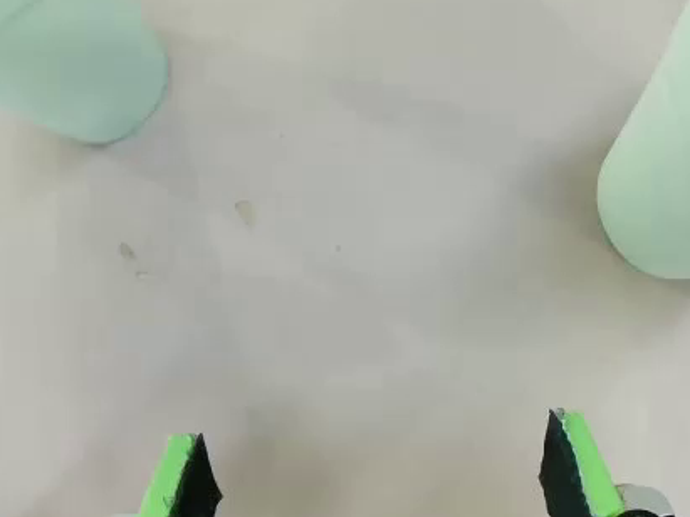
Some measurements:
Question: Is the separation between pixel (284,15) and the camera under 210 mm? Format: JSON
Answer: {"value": false}

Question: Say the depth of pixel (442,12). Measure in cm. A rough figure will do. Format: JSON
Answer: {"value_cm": 26}

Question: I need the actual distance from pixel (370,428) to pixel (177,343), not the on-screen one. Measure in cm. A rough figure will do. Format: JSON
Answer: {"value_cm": 9}

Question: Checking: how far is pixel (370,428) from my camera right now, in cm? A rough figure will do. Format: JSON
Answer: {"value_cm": 24}

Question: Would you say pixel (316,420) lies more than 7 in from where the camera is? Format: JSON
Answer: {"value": true}

